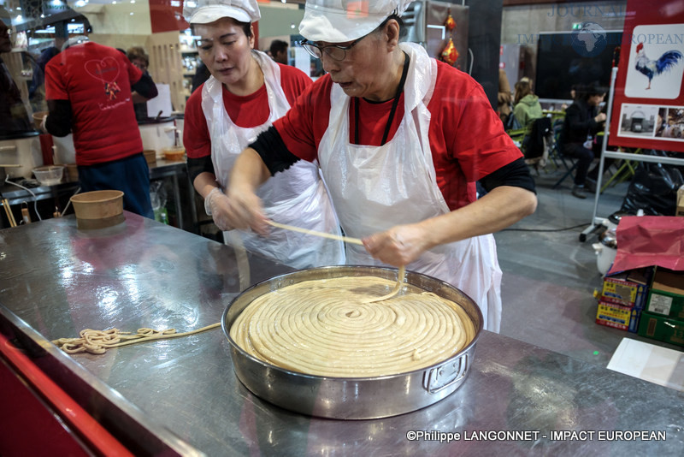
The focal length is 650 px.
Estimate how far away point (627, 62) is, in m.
3.273
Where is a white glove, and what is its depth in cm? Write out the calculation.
Location: (217, 208)
Endpoints: (212, 189), (224, 230)
Apparent span = √((224 - 212)² + (230 - 189)²) = 43 px
Physical span ≈ 11.9 cm
Depth = focal length · physical span / apparent span = 650 · 11.9 / 43 = 179.9 cm
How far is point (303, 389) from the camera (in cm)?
116.5
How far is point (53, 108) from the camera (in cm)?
295.8
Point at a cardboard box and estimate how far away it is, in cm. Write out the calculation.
Location: (618, 316)
Endpoints: (596, 311), (638, 321)
Apparent span = √((638 - 596)² + (321 - 311)²) = 43 px
Physical span ≈ 19.2 cm
Depth = focal length · physical span / apparent span = 650 · 19.2 / 43 = 290.2 cm
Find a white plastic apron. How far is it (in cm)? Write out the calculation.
Location: (405, 192)
Endpoints: (339, 86), (492, 330)
Apparent span = √((492 - 339)² + (330 - 86)²) = 288 px
Physical span ≈ 73.2 cm
Depth = focal length · physical span / apparent span = 650 · 73.2 / 288 = 165.2 cm
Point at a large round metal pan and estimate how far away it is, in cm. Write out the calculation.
Location: (352, 388)
Endpoints: (232, 358), (470, 360)
Apparent span = √((470 - 232)² + (360 - 358)²) = 238 px
Physical span ≈ 43.3 cm
Depth = focal length · physical span / apparent span = 650 · 43.3 / 238 = 118.3 cm
